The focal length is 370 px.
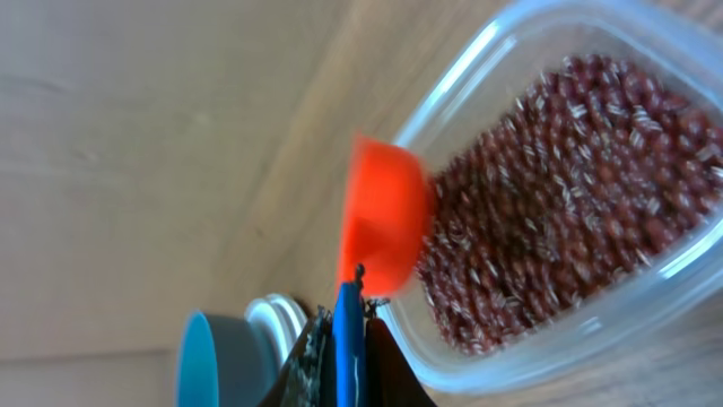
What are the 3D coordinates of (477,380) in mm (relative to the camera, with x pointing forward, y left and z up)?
(139, -45, -68)

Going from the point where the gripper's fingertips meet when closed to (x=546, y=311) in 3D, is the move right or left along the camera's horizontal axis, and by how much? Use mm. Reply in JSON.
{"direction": "right", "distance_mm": 78}

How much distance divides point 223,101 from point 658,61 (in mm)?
447

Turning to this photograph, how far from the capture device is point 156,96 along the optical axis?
1.416ft

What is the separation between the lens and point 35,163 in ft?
1.482

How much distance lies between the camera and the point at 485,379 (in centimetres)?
13.6

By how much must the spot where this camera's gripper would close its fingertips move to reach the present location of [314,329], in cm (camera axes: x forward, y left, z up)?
(-1.2, 1.0, 0.6)

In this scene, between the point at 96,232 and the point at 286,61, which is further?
the point at 96,232

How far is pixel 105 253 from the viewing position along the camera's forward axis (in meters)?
0.614

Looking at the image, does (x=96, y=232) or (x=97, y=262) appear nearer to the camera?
(x=96, y=232)

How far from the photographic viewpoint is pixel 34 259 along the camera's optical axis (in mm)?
577

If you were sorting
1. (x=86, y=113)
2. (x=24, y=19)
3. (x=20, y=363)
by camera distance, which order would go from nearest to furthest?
(x=24, y=19), (x=86, y=113), (x=20, y=363)

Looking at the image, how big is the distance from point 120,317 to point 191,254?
26.9cm

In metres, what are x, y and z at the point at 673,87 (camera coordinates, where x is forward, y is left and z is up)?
(0.124, -0.108, 0.039)

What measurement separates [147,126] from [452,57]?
1.262 ft

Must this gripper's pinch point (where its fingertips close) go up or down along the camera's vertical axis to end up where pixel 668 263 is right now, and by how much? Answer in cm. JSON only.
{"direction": "up", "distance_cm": 1.8}

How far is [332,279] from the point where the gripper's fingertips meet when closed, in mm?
263

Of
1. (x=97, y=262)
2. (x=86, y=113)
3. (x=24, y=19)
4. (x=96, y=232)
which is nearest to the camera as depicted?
(x=24, y=19)

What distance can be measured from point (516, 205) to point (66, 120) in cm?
49.3

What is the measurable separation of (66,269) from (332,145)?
0.553 m

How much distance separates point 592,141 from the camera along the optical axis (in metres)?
0.146

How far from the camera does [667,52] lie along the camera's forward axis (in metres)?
0.101

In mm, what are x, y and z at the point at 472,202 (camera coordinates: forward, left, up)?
(184, -57, -1)

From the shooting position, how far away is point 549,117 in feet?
0.530

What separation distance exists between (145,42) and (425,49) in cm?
29.7

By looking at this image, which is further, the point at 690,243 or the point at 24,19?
the point at 24,19

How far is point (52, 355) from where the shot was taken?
836 millimetres
